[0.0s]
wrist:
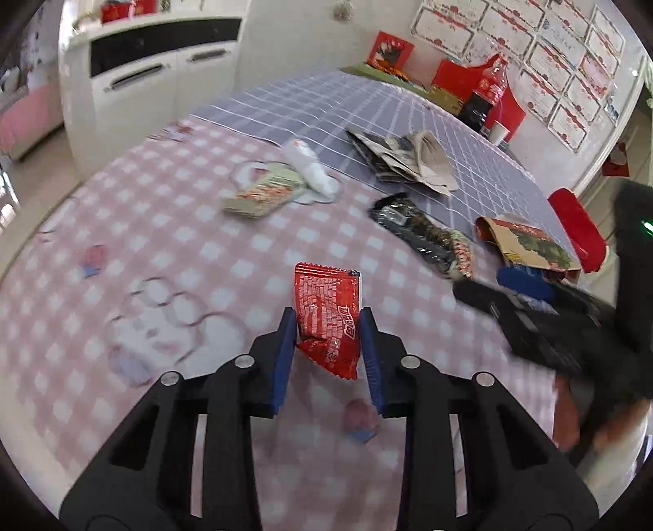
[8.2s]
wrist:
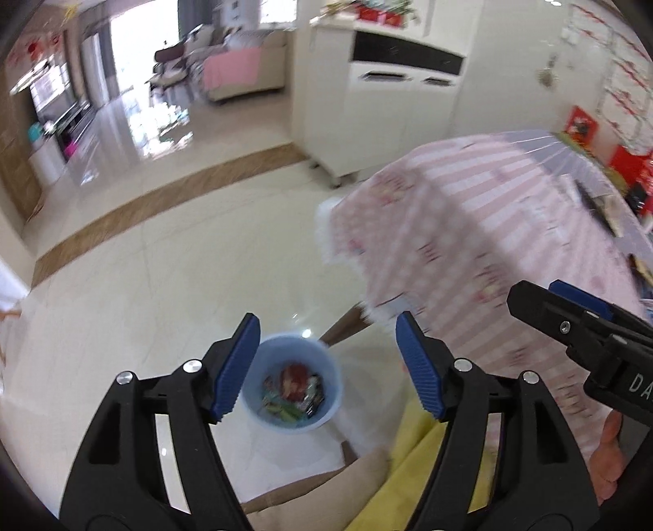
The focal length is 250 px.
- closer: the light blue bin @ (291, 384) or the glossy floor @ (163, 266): the light blue bin
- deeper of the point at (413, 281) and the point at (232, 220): the point at (232, 220)
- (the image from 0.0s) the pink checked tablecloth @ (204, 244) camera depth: 0.149 m
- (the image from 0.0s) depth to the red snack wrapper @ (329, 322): 0.123 m
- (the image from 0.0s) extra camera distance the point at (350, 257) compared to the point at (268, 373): 0.106 m
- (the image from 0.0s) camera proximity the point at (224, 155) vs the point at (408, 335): the point at (408, 335)
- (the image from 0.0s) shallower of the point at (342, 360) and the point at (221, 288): the point at (342, 360)
